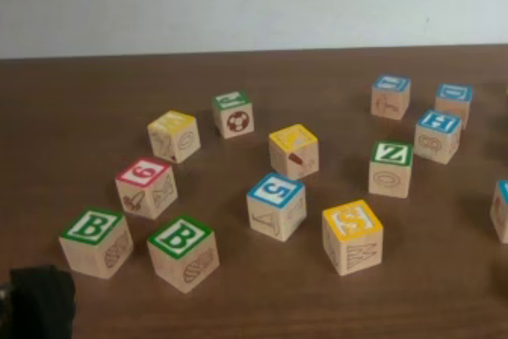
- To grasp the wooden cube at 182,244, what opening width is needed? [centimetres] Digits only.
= 4.4
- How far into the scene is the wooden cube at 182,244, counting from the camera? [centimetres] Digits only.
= 29.5
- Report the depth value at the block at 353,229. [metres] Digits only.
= 0.303
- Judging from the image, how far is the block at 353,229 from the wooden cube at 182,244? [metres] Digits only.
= 0.104
